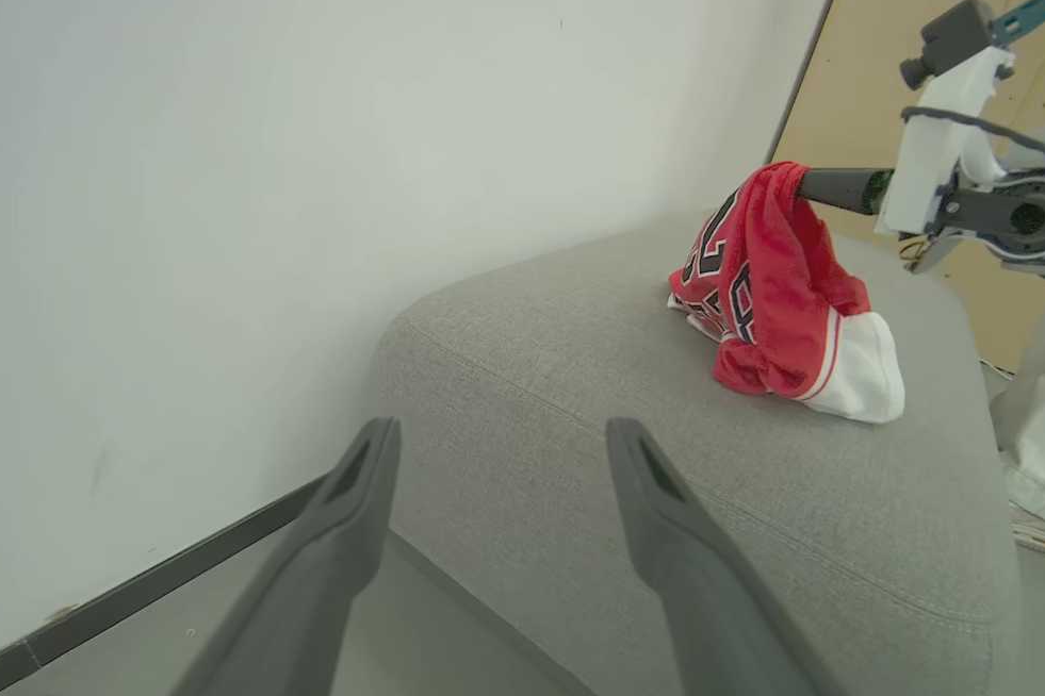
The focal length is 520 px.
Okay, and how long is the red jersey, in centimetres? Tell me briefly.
It's about 16.5 centimeters long.

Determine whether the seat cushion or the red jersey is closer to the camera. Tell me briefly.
Pretty sure it's the red jersey.

